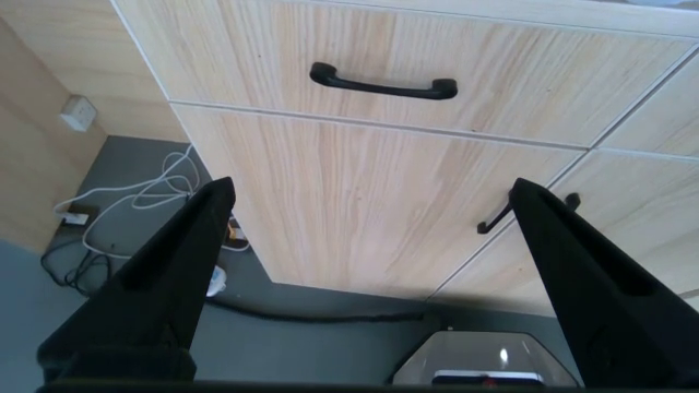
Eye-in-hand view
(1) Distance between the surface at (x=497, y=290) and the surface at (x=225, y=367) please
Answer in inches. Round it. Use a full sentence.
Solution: The straight-line distance between the surface at (x=497, y=290) and the surface at (x=225, y=367) is 28in.
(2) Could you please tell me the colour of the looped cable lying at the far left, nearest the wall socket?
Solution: White
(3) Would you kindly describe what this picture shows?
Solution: A wrist camera looks past two dark gripper fingers at light wood-grain cabinets with black handles, with cables lying on a grey floor to the left and a grey and black object at the bottom.
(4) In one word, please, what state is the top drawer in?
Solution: Shut
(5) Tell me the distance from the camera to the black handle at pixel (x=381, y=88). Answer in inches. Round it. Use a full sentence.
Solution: The picture puts the black handle at pixel (x=381, y=88) at a depth of 12in.
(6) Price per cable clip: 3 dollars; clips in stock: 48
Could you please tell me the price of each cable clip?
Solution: 3 dollars
